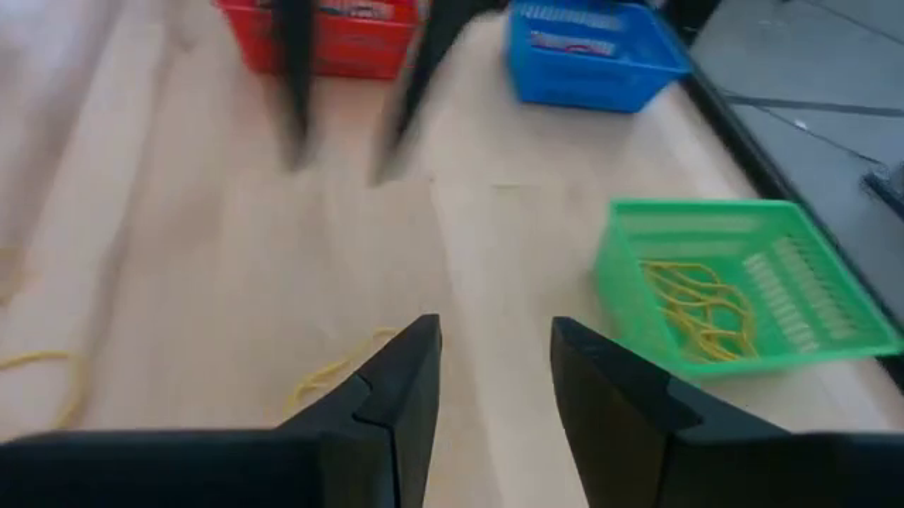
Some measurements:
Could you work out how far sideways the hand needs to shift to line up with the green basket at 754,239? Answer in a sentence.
Measured sideways from the fingers, the position of the green basket at 754,239 is 8.2 in right.
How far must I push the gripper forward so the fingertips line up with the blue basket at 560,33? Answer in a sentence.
Projected onto the approach axis, the distance from the fingertips to the blue basket at 560,33 comes to 16.6 in.
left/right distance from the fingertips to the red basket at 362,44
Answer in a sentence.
Centering the tool tip on the red basket at 362,44 calls for a sideways translation of 3.2 in left.
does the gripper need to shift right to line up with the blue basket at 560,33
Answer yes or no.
yes
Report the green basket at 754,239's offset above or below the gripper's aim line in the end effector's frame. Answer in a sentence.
The TCP, moving up or down in the tool frame to center on the green basket at 754,239, needs to go 1.9 in down.
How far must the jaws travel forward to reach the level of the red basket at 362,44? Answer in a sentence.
Looking down the gripper's axis, the fingertips are behind the red basket at 362,44 by 11.6 in.
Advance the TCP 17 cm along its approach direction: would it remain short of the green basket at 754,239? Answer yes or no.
yes
